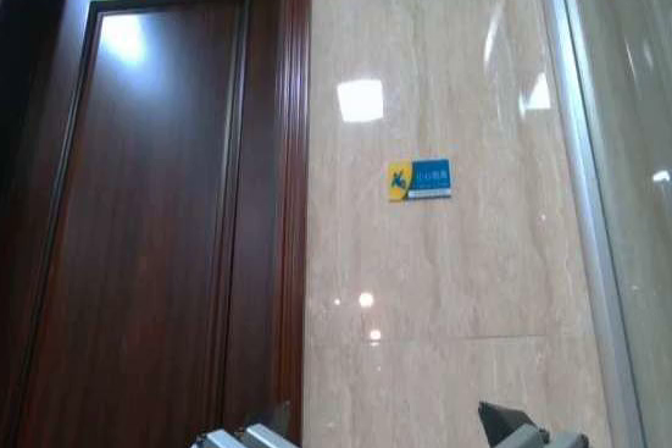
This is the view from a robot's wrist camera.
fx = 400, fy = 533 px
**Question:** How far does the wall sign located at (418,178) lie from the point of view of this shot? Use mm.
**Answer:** It's about 762 millimeters away.

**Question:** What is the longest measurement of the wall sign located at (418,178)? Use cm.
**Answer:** Best guess, 11.7 centimeters.

